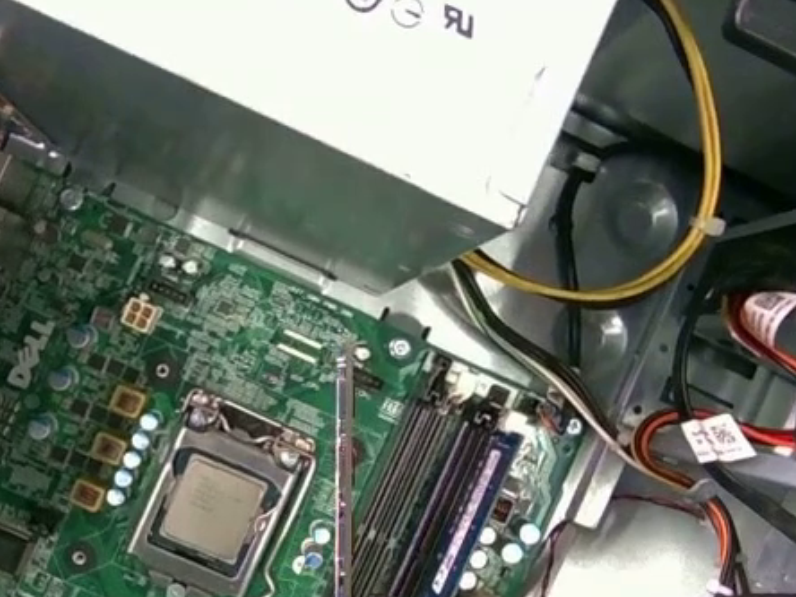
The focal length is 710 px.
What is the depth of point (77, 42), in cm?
12.6
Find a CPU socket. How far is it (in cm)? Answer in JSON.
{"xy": [235, 479], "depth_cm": 25.7}
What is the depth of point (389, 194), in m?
0.14
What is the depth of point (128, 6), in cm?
12.0
